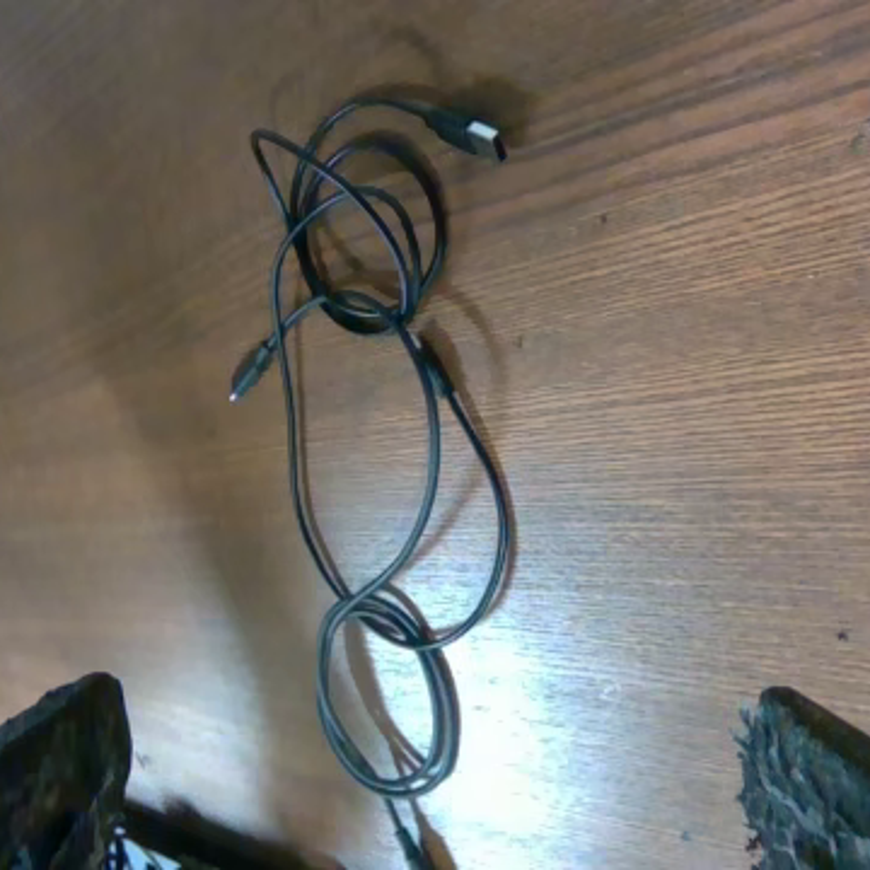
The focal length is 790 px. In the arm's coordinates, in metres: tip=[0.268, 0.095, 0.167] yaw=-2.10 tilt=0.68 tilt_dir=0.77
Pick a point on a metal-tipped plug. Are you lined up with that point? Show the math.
Metal-tipped plug: pixel (250, 370)
Going straight down, the gripper lands at: (818, 435)
Offset right in the picture ≈ -0.258 m
Offset up in the picture ≈ -0.010 m (measured parallel to the ground, though from here the point appears above the landing spot)
Picture right, in the arm's axes = (cos(yaw), sin(yaw)) = (cos(-2.10), sin(-2.10)) = (-0.505, -0.863)
Picture up, in the arm's axes = (-sin(yaw), cos(yaw)) = (0.863, -0.505)
Move = offset right × picture right + offset up × picture up = -0.258 × (-0.505, -0.863) + (-0.010) × (0.863, -0.505) = (0.122, 0.228) m
Goal = tip + move = (0.268, 0.095) + (0.122, 0.228) = (0.390, 0.323) m
Length of the move = √(0.122² + 0.228²) = 0.259 m
Lined up (within 0.02 m)? 0.259 ≥ 0.02, so no
